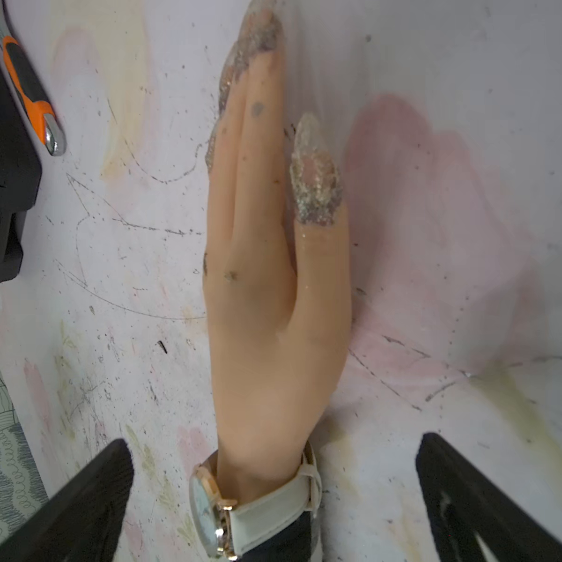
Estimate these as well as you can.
tcp to the white-strapped watch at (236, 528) along the approach axis, how far ~0.005 m
Is the white-strapped watch leftward or rightward of the gripper? left
up or down, tool frame, gripper line to the white-strapped watch, how far 0.047 m down
